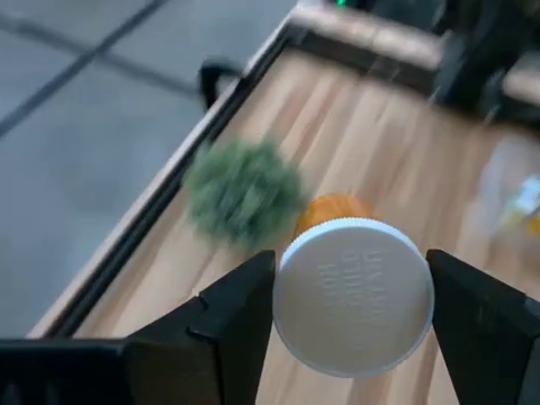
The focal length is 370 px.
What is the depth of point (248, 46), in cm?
201.0
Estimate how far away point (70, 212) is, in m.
1.40
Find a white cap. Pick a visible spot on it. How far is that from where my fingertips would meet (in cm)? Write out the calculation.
Where the fingertips would meet: pixel (354, 269), depth: about 11.0 cm
White cap: pixel (354, 281), depth: about 9.9 cm
Forward = object depth - fingertip depth = 9.9 - 11.0 = -1.1 cm
Right of the fingertips: about -0.1 cm
Down from the fingertips: about 0.2 cm
Total distance = sqrt(forward^2 + right^2 + down^2) = sqrt((-1.1)^2 + (-0.1)^2 + 0.2^2) = 1.1 cm
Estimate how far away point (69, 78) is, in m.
1.76
